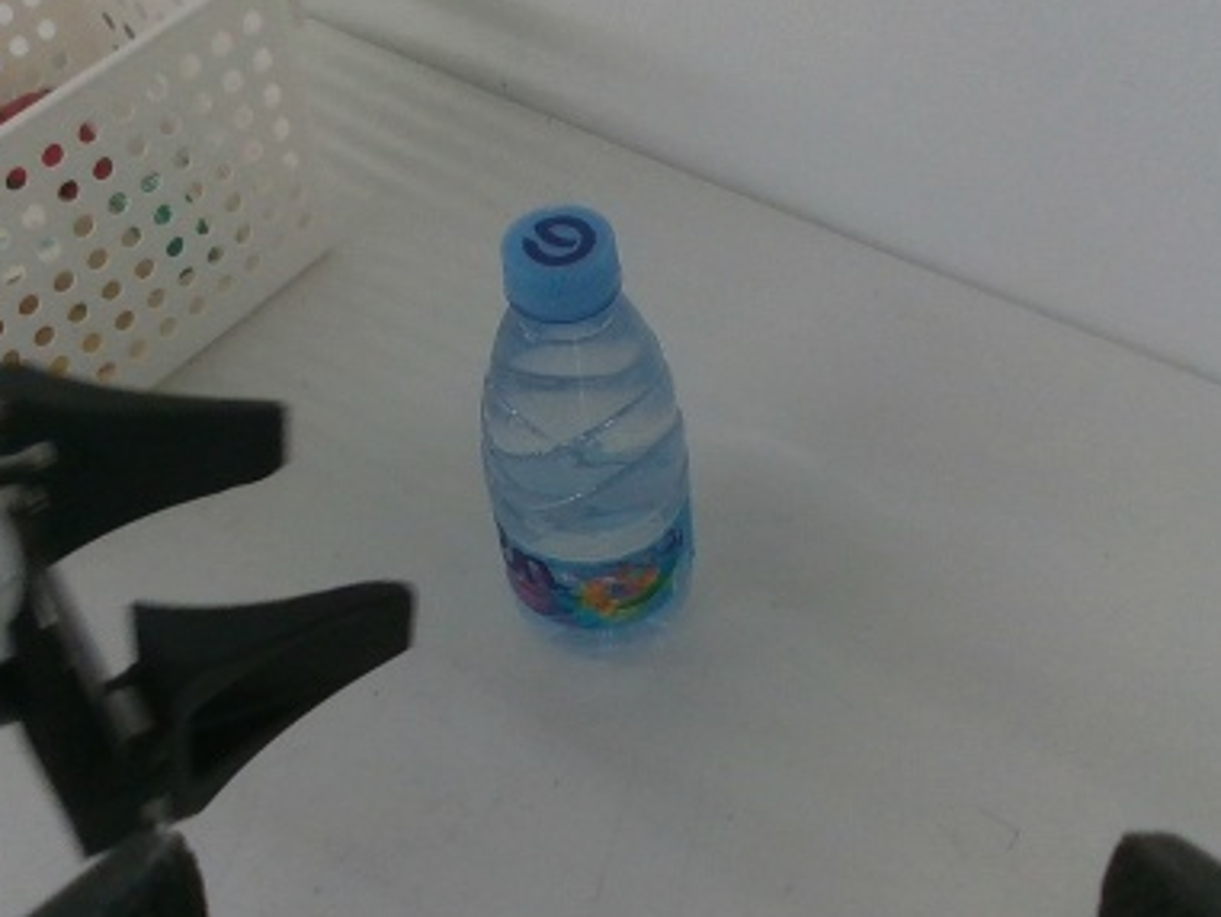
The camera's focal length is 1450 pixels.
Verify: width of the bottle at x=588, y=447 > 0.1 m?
no
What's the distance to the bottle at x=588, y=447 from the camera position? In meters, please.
0.417 m
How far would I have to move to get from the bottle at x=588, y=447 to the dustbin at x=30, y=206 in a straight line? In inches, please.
8.8 in
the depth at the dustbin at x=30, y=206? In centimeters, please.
49.6 cm
